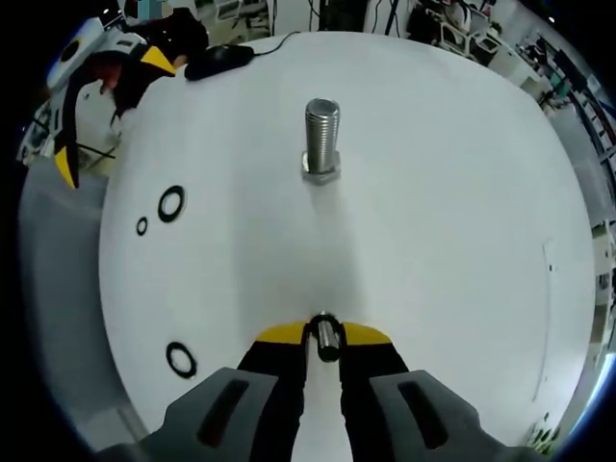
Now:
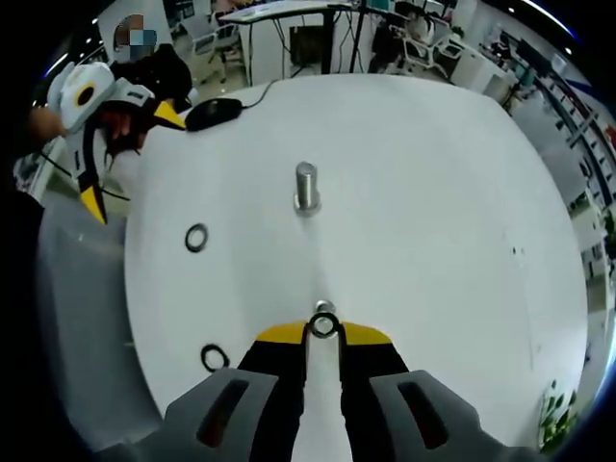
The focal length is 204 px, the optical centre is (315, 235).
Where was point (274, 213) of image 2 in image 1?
[275, 175]
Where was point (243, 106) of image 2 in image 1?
[256, 53]
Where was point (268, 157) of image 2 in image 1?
[276, 106]
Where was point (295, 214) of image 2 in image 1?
[303, 180]
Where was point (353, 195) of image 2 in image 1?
[383, 164]
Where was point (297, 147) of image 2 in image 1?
[315, 98]
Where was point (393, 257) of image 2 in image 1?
[426, 253]
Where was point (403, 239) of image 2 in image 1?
[441, 231]
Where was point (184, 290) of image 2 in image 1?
[156, 267]
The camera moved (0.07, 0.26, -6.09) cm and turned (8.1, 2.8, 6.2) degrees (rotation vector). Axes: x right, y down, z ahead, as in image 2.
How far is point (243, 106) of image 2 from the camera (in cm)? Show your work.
Match in image 1: (256, 53)
Lens distortion: too large to triangulate
Depth ≈ 29.7 cm
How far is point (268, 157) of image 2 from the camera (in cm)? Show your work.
Match in image 1: (276, 106)
Lens distortion: too large to triangulate
Depth ≈ 25.8 cm
